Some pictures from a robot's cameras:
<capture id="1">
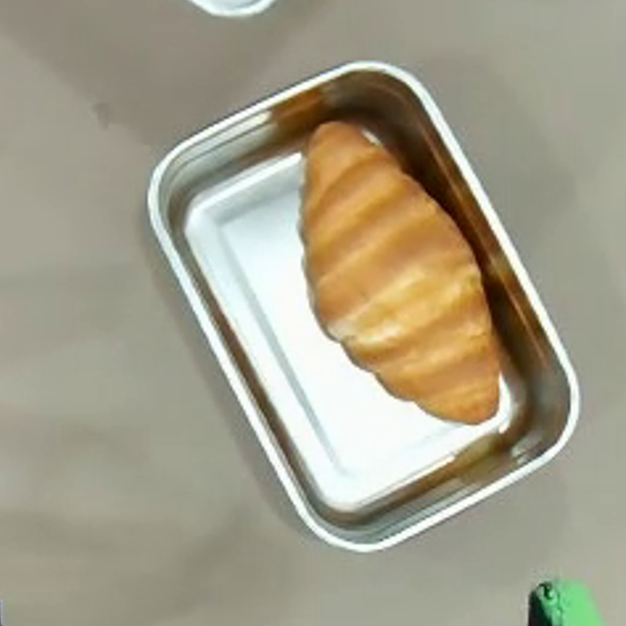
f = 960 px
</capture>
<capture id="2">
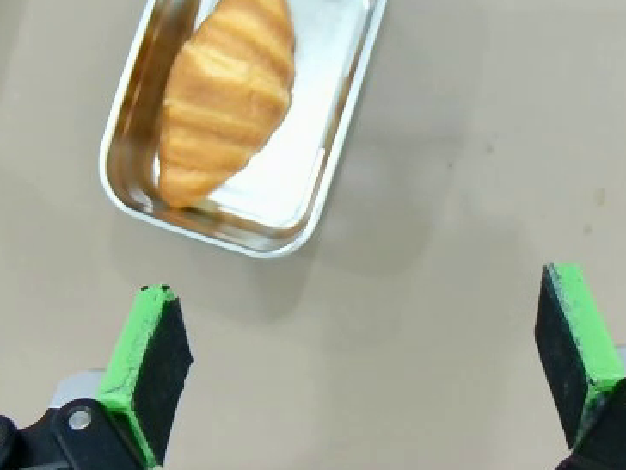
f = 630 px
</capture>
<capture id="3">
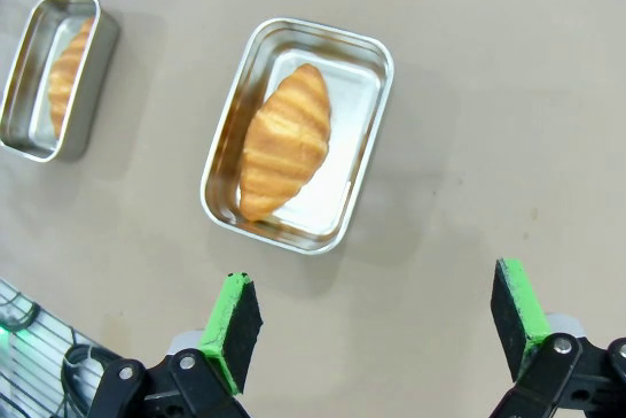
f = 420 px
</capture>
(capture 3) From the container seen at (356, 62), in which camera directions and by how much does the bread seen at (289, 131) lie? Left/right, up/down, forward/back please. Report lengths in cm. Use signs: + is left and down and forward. (5.3, 7.1, -4.6)
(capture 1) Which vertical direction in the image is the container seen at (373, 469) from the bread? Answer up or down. down
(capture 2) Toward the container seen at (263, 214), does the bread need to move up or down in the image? down
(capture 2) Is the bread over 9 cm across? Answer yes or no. no
